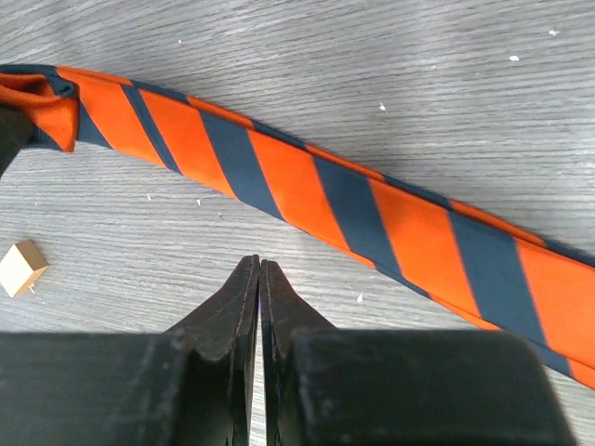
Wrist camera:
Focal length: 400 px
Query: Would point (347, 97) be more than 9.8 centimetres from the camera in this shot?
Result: yes
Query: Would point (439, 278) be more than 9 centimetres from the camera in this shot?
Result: yes
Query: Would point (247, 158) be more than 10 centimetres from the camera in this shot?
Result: yes
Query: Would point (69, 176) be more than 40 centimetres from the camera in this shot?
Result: no
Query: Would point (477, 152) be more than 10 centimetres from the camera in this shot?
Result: yes
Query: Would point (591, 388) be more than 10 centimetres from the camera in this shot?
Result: yes
